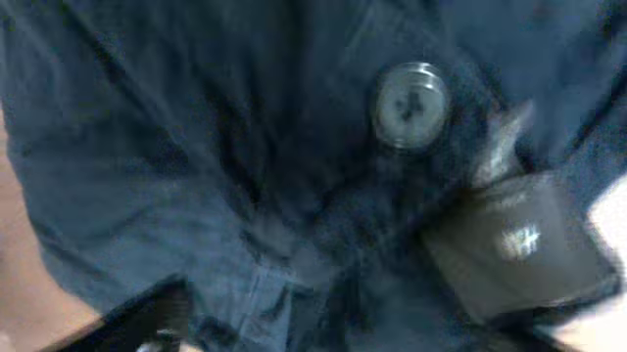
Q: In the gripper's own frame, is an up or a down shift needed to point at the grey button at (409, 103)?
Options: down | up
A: up
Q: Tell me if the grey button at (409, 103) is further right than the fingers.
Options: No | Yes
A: Yes
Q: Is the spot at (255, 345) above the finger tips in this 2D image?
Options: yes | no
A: no
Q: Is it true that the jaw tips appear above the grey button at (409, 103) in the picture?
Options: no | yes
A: no
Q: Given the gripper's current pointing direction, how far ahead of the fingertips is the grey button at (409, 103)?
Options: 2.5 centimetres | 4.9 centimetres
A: 4.9 centimetres
